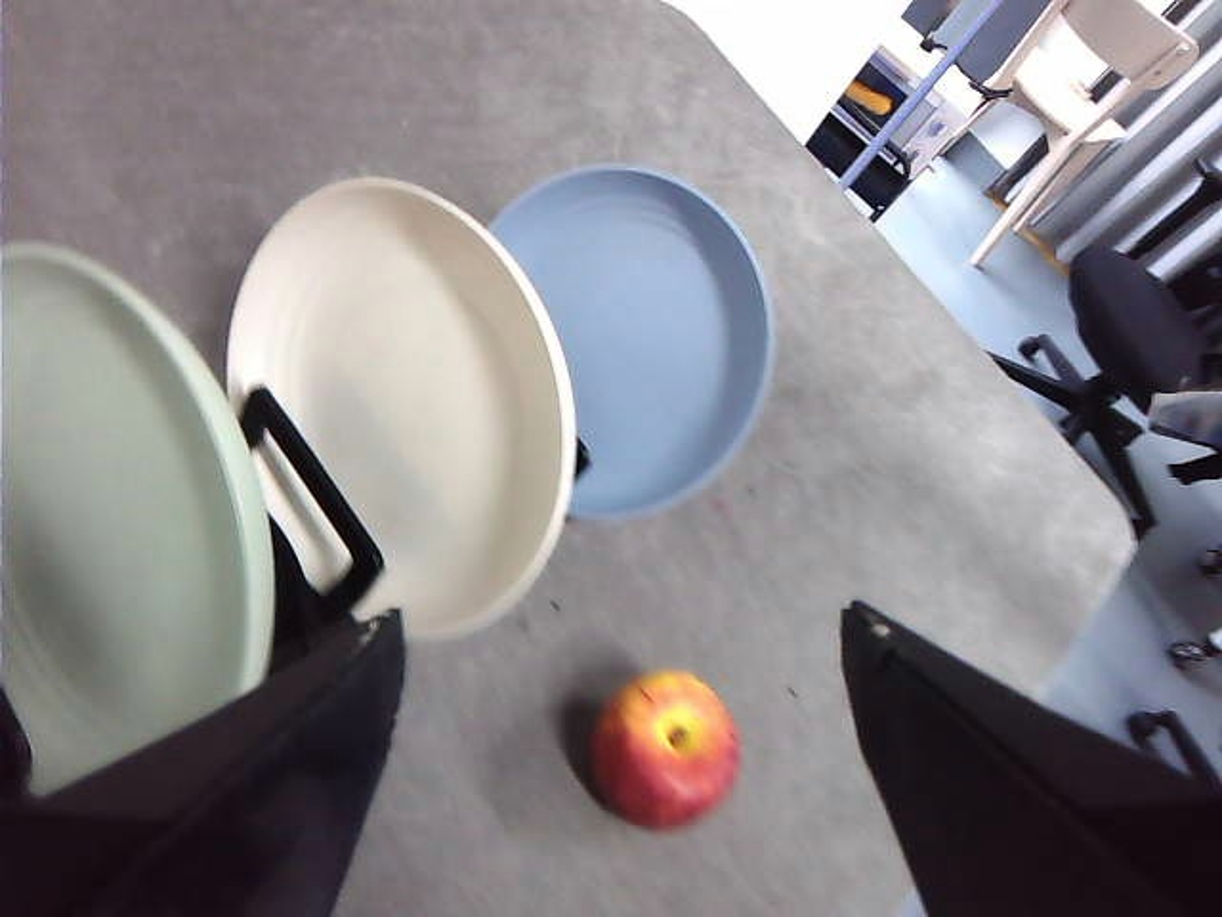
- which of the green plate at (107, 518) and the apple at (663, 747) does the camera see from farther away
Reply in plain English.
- Farther: the apple
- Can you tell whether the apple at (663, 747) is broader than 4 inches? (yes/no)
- No.
